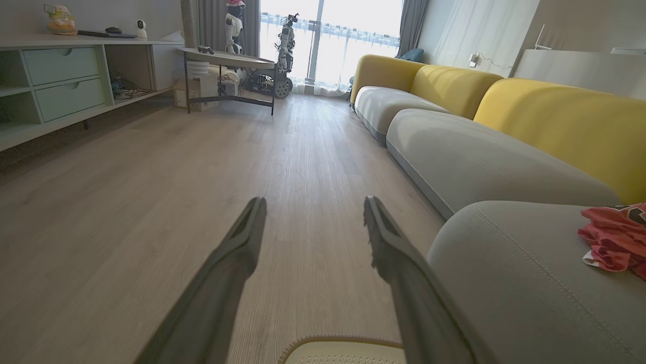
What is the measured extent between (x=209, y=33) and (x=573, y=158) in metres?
3.537

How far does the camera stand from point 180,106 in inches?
79.47

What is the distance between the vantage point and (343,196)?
1.183m

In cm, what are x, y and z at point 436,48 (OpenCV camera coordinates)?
(139.0, -152.4, 295.1)

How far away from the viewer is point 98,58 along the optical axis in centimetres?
123.8

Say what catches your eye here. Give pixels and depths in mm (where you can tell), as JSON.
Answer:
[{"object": "red clothing", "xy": [608, 237]}, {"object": "basket", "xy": [338, 338], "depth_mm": 435}, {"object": "wooden floor", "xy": [151, 202], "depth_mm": 931}, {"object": "grey seat", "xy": [504, 281], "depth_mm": 455}]

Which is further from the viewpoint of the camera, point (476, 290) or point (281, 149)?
point (281, 149)

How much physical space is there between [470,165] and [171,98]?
243.4 cm

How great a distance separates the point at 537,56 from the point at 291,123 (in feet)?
6.070

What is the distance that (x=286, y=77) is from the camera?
306.9cm

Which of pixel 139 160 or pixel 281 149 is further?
pixel 281 149

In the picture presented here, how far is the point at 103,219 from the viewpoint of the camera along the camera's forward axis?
81.6 cm

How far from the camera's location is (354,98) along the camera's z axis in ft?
9.695

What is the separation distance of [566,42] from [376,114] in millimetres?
1432

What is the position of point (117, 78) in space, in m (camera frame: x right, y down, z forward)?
(-1.369, -0.649, 1.616)

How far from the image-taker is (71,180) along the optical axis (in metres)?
0.978

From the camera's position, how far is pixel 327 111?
2.752 m

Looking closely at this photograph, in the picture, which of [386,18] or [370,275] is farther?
[386,18]
